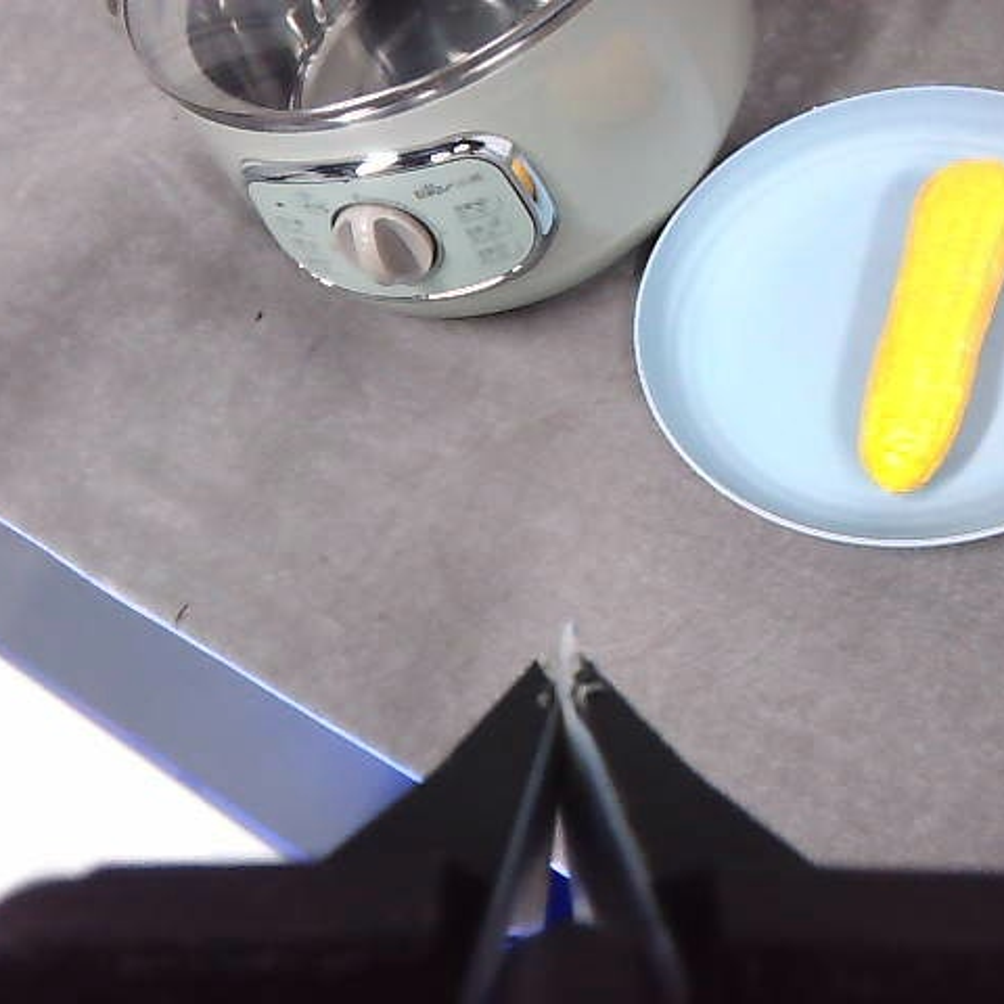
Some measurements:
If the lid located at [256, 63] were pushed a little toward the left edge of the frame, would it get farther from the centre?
yes
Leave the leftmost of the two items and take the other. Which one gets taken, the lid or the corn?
the corn
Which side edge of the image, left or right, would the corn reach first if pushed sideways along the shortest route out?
right
